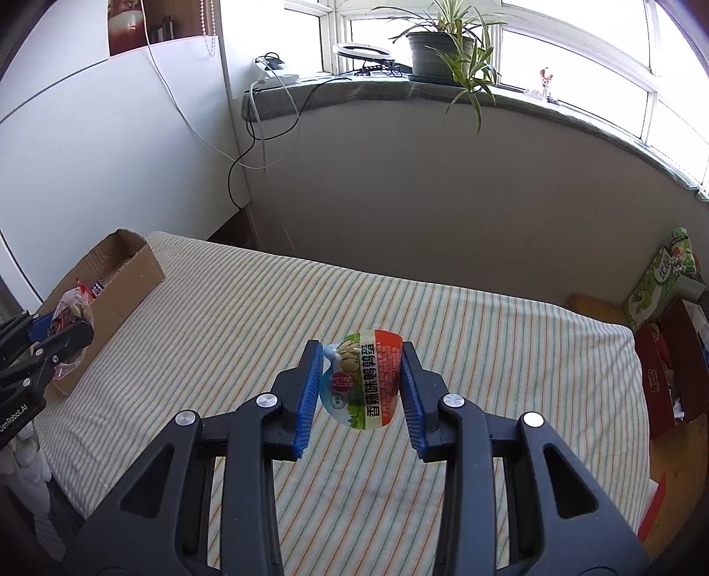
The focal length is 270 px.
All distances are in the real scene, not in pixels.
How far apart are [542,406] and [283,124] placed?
2.213 feet

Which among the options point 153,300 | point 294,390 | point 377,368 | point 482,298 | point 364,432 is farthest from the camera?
point 153,300

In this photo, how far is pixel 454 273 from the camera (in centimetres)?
65.3

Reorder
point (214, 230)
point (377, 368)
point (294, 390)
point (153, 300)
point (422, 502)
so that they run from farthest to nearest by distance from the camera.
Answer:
point (214, 230), point (153, 300), point (422, 502), point (377, 368), point (294, 390)

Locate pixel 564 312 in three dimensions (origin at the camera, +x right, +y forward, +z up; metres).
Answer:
(0.235, 0.241, -0.036)

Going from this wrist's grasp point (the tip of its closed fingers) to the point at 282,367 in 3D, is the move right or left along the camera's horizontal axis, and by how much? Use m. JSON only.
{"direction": "left", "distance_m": 0.068}

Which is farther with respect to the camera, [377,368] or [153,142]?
[153,142]

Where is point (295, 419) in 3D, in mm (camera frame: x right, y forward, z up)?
(-18, 71, -41)

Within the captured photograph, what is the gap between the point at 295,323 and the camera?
270 millimetres

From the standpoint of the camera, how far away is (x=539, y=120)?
0.363 meters

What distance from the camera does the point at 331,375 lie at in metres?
0.108

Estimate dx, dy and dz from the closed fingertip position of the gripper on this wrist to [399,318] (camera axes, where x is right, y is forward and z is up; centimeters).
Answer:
(4.1, 13.5, -0.1)

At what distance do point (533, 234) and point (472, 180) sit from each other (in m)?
0.192

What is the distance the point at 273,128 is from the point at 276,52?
1.256 feet

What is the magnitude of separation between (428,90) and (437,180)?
188mm

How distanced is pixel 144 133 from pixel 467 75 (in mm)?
590

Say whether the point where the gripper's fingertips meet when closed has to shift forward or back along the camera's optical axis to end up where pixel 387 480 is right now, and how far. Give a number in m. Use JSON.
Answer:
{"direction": "forward", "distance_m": 0.028}

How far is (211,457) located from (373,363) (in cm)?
7.0

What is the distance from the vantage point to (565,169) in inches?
15.64

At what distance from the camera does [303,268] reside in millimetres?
327

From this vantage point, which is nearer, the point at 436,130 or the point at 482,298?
the point at 482,298

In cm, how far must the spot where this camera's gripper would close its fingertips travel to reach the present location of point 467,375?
13.6

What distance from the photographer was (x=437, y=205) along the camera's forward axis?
556mm

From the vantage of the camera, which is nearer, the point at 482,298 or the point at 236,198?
the point at 482,298

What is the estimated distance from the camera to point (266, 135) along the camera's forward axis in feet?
1.851

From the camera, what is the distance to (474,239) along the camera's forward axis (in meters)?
0.575

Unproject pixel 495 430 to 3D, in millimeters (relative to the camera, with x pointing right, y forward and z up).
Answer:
(42, 65, -45)
